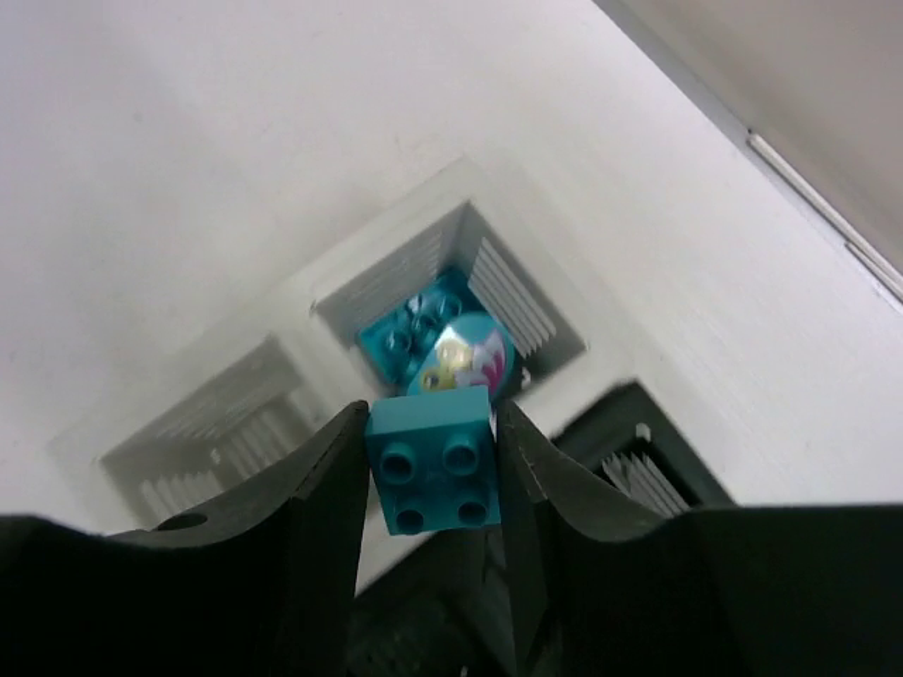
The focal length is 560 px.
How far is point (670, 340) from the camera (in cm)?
35.1
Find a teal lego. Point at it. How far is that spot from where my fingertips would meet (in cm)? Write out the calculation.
Where the fingertips would meet: pixel (434, 414), depth ~ 14.9 cm
Teal lego: pixel (431, 444), depth ~ 13.5 cm
Ahead = object depth - fingertip depth = 13.5 - 14.9 = -1.4 cm
Right of the fingertips ~ 0.0 cm
Down from the fingertips ~ 0.6 cm
Total distance = sqrt(ahead**2 + right**2 + down**2) = sqrt((-1.4)**2 + 0.0**2 + 0.6**2) = 1.5 cm
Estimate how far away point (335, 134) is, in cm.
36.2
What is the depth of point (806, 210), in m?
0.38
